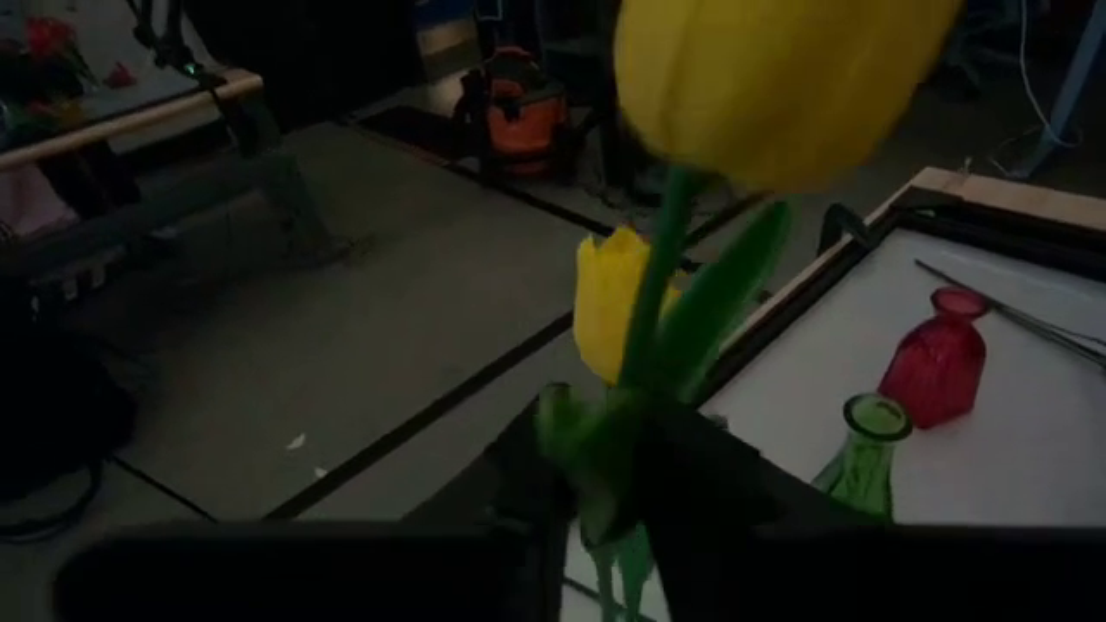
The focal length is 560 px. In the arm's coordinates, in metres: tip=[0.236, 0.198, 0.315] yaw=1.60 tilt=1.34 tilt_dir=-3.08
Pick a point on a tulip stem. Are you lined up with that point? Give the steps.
Tulip stem: at (650, 339)
Where the gripper would land, going straight down: (608, 413)
Error right in the image ≈ 0.009 m
Error up in the image ≈ 0.001 m
Image right, in the arm's axes = (cos(yaw), sin(yaw)) = (cos(1.60), sin(1.60)) = (-0.029, 1.000)
Image up, in the arm's axes = (-sin(yaw), cos(yaw)) = (-1.000, -0.029)
Move = error right * image right + error up * image up = 0.009 * (-0.029, 1.000) + 0.001 * (-1.000, -0.029) = (-0.001, 0.009) m
Target = tip + move = (0.236, 0.198) + (-0.001, 0.009) = (0.235, 0.207) m
Length of the move = sqrt((-0.001)^2 + 0.009^2) = 0.009 m
Lined up (within 0.02 m)? 0.009 < 0.02, so yes
